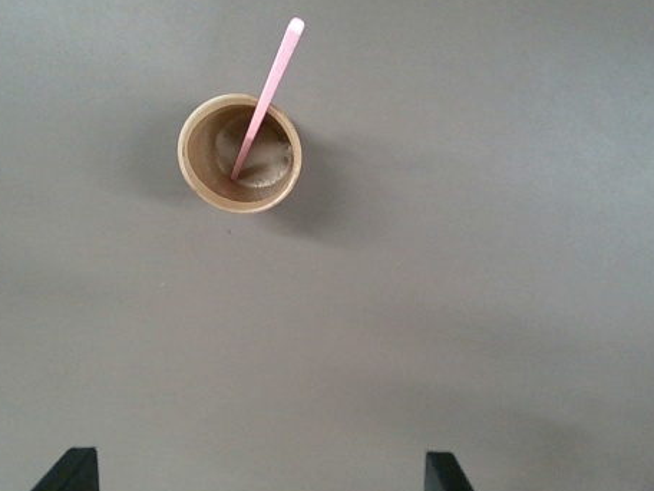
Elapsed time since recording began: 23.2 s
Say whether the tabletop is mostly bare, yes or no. Yes, mostly bare
The wooden cup seen at column 238, row 154 and the surface at column 55, row 485: which one is nearer to the camera? The surface at column 55, row 485
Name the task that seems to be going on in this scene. Handling a utensil and a container
please estimate depth for the surface at column 122, row 71 Roughly 18.9 in
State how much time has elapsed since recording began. 23.2 seconds have elapsed since recording began.
From where this photo was taken, how far away is the surface at column 30, row 216? Roughly 19.8 in
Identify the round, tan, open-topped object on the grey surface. It is a cup.
